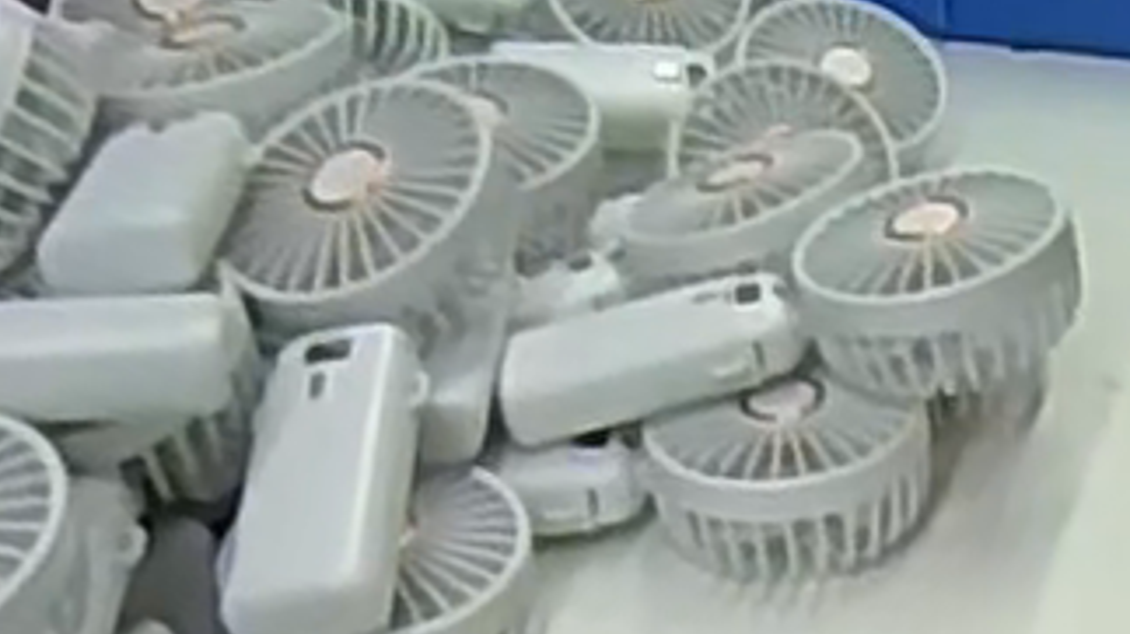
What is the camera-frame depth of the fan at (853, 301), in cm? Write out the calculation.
Edge pixels: (506, 344), (1083, 276)
Real span parallel to the image plane ≈ 18.7 cm
Span in the image = √((1083 − 506)² + (344 − 276)²) = 581 px
Focal length ≈ 2330 px
Depth = focal length × real span ÷ span in the image = 2330 × 18.7 ÷ 581 = 75.0 cm
